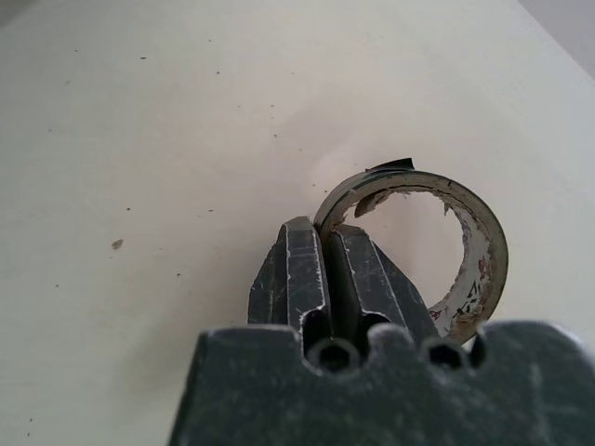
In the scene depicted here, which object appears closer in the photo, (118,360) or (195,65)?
(118,360)

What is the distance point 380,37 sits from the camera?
0.470 feet

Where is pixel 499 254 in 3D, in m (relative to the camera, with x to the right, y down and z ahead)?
(0.055, 0.009, 0.099)

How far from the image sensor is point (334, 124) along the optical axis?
0.125 metres

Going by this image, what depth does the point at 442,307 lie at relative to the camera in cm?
11.1

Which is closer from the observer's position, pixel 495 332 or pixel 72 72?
pixel 495 332

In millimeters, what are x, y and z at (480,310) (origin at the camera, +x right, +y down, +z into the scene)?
(50, 25, 100)

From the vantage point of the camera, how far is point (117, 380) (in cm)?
9.1

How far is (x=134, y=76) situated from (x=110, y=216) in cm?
4.2

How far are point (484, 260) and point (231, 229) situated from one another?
7.2 centimetres

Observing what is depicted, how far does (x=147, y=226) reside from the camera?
0.102m

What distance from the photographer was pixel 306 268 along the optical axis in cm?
7.5

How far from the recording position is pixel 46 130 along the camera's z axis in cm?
9.8

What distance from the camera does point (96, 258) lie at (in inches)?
3.78

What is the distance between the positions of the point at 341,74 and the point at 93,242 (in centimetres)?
9.8

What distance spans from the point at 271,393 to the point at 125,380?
60 millimetres

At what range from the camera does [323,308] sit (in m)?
0.065

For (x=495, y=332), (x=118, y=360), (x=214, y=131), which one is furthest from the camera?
(x=214, y=131)

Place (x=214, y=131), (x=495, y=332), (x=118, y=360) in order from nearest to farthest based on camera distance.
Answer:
1. (x=495, y=332)
2. (x=118, y=360)
3. (x=214, y=131)

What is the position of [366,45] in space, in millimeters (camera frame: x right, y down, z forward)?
(27, -66, 140)

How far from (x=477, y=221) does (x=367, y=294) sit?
5.1 cm

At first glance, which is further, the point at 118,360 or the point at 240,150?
the point at 240,150

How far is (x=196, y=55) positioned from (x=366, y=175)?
0.065 metres
